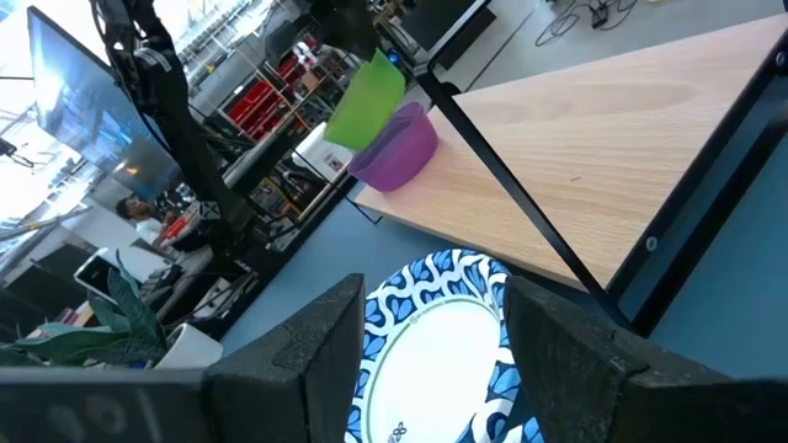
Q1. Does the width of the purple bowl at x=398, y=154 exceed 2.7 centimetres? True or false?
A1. true

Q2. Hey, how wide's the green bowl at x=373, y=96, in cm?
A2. About 5.5 centimetres across.

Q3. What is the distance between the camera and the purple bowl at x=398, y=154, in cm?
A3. Depth: 45.5 centimetres.

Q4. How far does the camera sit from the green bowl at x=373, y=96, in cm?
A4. 44.4 centimetres from the camera.

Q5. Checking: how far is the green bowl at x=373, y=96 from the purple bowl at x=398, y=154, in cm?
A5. Roughly 7.0 centimetres in a straight line.

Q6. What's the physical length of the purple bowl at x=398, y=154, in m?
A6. I'd guess 0.105 metres.

